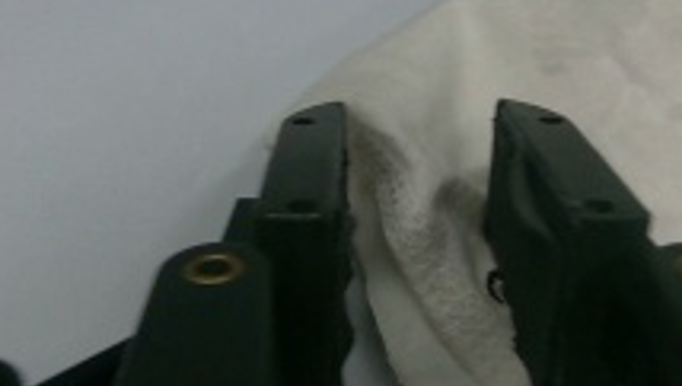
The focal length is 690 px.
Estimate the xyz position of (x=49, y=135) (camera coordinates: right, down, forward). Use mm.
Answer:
(-50, -10, 121)

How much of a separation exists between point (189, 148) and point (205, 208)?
0.039ft

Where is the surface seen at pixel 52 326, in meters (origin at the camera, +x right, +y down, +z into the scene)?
(-0.043, 0.020, 0.106)

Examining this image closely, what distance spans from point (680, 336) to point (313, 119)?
5.2 centimetres

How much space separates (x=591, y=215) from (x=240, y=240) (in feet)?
0.125

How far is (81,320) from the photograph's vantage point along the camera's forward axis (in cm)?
10.6

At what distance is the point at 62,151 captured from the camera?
119 mm

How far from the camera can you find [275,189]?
77 mm

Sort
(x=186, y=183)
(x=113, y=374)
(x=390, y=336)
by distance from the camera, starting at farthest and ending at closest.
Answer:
(x=186, y=183)
(x=390, y=336)
(x=113, y=374)

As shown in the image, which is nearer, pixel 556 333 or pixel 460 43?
pixel 556 333

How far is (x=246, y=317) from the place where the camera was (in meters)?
0.064

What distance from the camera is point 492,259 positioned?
92 millimetres

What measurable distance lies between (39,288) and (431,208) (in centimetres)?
6.2

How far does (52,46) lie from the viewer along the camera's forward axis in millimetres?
129

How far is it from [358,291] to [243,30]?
0.058 metres

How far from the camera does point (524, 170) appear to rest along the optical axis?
8.5 centimetres

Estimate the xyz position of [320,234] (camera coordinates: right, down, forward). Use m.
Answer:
(-0.002, 0.004, 0.072)

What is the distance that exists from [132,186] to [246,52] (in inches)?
1.26

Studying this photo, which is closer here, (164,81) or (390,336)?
(390,336)

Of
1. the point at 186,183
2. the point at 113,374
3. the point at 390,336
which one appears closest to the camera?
the point at 113,374

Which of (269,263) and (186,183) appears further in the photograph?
(186,183)

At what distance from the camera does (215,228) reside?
11.2 cm

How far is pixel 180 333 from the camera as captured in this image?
0.062 m
